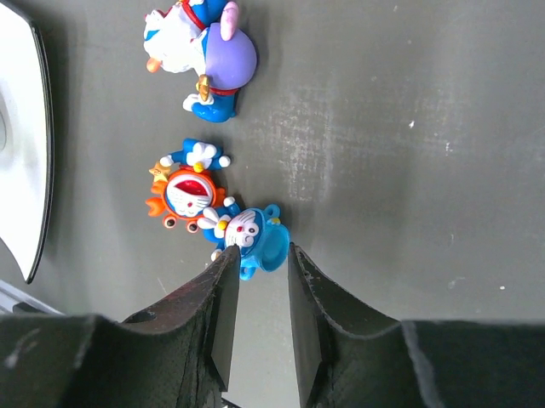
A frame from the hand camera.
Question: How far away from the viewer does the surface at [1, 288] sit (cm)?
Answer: ~40.3 centimeters

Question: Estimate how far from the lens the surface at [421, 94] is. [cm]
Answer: ~12.7 centimeters

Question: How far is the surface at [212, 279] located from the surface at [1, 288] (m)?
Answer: ~0.441 meters

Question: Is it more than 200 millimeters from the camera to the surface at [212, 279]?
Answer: No

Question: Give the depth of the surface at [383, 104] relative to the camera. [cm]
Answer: ~13.5 centimeters

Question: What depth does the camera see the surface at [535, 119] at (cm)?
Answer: ~11.2 centimeters

